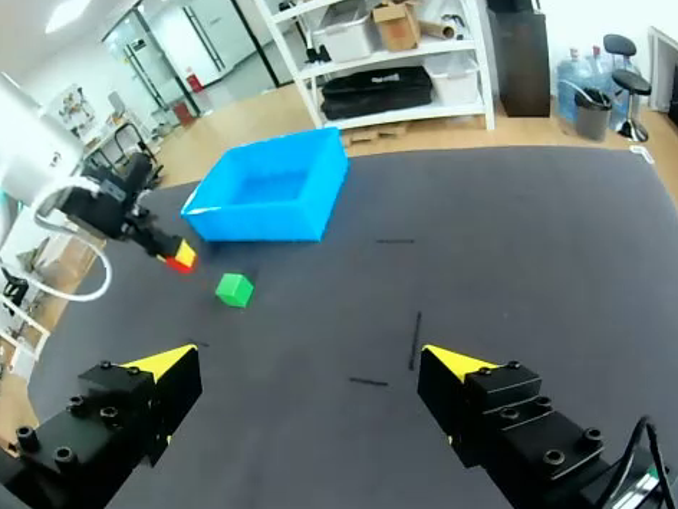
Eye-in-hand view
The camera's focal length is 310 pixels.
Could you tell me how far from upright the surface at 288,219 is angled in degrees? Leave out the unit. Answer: 2
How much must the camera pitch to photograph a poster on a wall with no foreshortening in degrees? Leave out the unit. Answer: 47
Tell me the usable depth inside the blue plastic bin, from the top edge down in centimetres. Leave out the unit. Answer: 7.2
